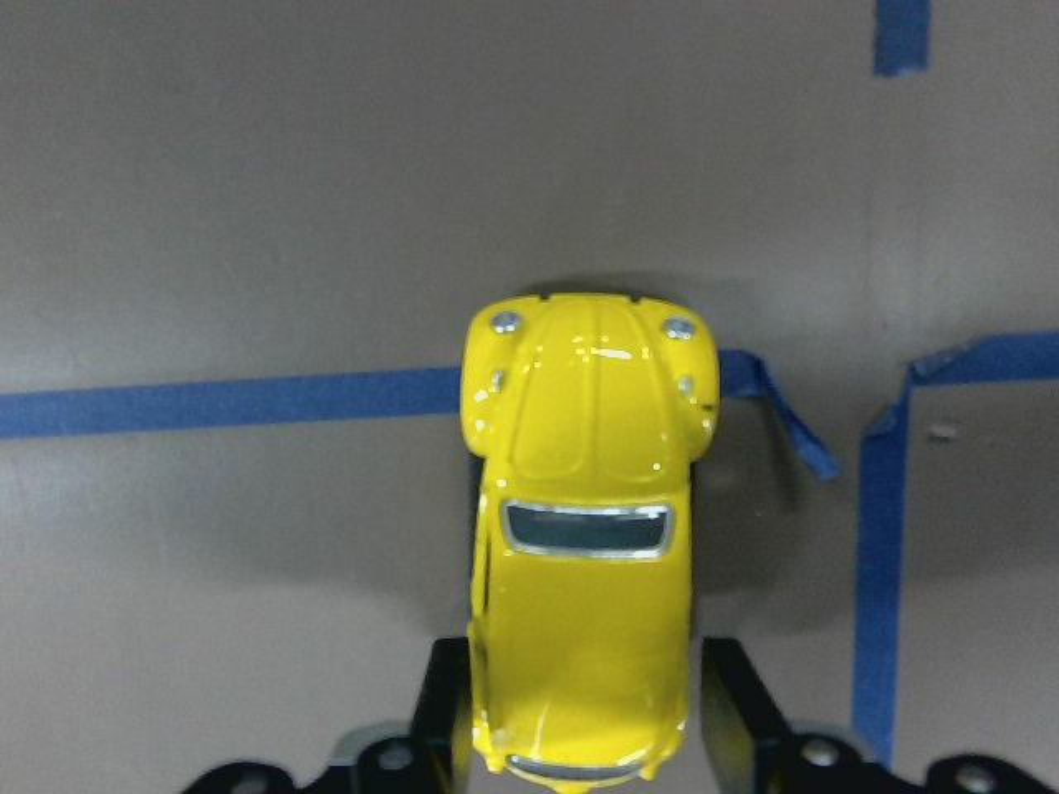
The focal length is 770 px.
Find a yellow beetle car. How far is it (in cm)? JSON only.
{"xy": [589, 392], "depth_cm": 14.0}
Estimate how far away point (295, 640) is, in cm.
17.9
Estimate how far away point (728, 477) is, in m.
0.167
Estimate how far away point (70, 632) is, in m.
0.179
